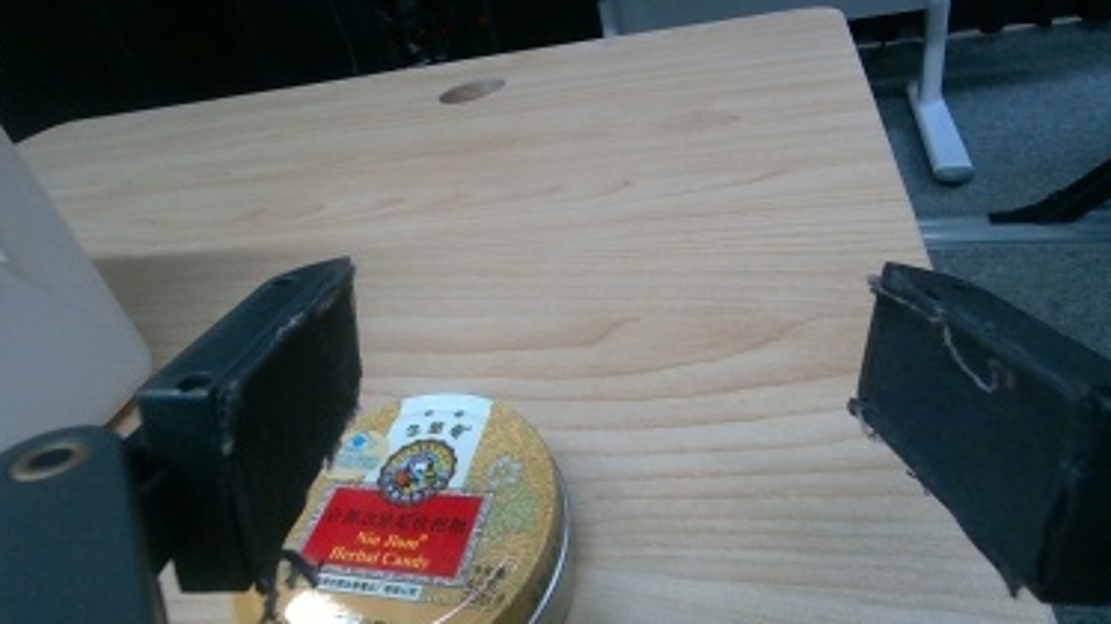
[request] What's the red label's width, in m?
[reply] 0.014
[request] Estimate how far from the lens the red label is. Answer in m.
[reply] 0.134
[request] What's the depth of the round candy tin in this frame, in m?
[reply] 0.130
